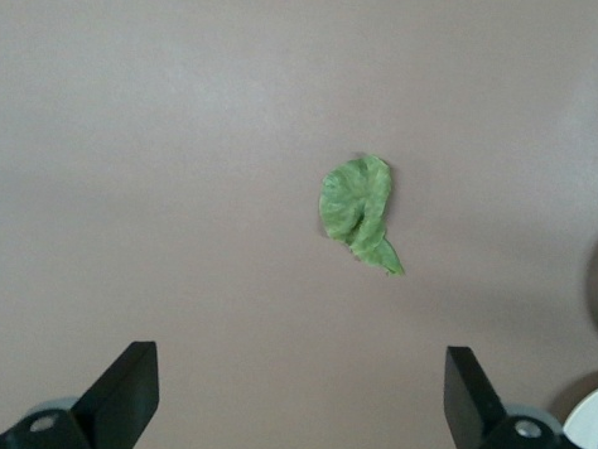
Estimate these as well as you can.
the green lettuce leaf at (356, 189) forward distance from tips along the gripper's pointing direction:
15.7 inches
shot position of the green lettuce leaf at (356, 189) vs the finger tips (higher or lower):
higher
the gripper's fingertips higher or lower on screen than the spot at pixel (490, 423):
higher
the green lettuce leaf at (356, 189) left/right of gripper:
right
